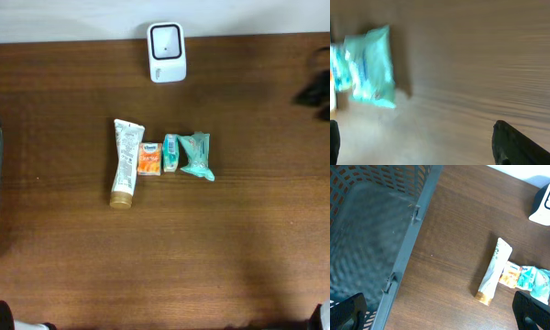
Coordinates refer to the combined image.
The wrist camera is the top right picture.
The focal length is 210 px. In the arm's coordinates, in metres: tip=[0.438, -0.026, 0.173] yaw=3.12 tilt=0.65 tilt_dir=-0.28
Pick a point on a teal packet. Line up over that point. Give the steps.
Teal packet: pixel (369, 67)
Spot straight below the gripper: (509, 51)
Gap right in the picture ≈ -0.196 m
Gap up in the picture ≈ -0.051 m
Picture right, in the arm's axes = (cos(yaw), sin(yaw)) = (cos(3.12), sin(3.12)) = (-1.000, 0.022)
Picture up, in the arm's axes = (-sin(yaw), cos(yaw)) = (-0.022, -1.000)
Move = gap right × picture right + gap up × picture up = -0.196 × (-1.000, 0.022) + (-0.051) × (-0.022, -1.000) = (0.197, 0.047) m
Goal = tip + move = (0.438, -0.026) + (0.197, 0.047) = (0.635, 0.021) m
Length of the move = √(0.197² + 0.047²) = 0.203 m
Lined up before moving (within 0.02 m)? 0.203 ≥ 0.02, so no
